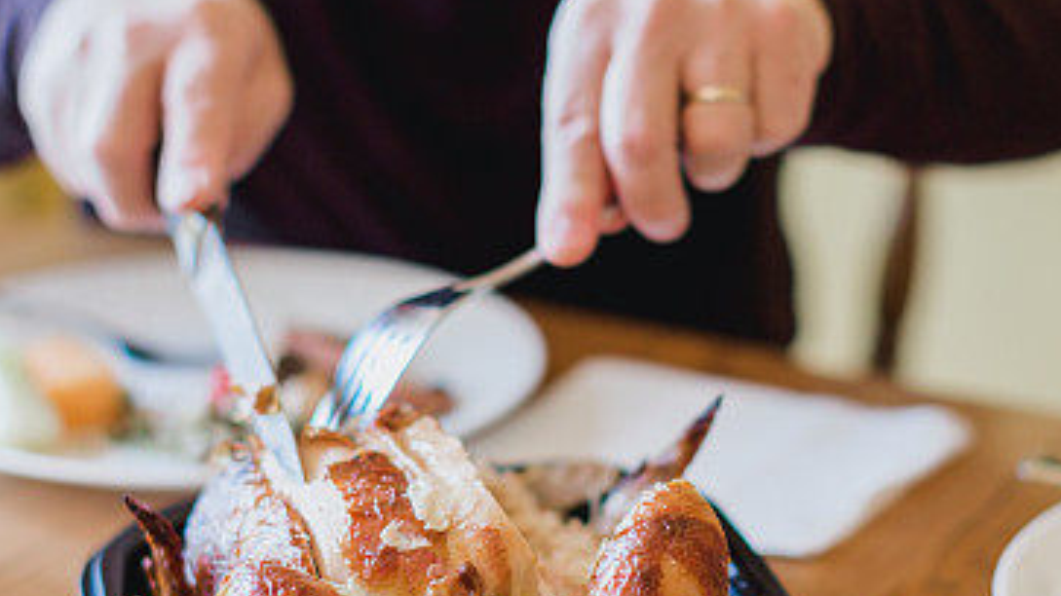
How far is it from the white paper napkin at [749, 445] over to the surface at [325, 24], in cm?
Roughly 37.8 cm in a straight line.
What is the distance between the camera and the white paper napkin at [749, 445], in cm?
Maybe 122.7 cm.
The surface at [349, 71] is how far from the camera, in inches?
58.6 in from the camera.
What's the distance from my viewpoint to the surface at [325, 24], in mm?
1490 mm, roughly.
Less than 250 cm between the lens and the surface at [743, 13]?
Yep
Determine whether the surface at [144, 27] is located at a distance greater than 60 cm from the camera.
Yep
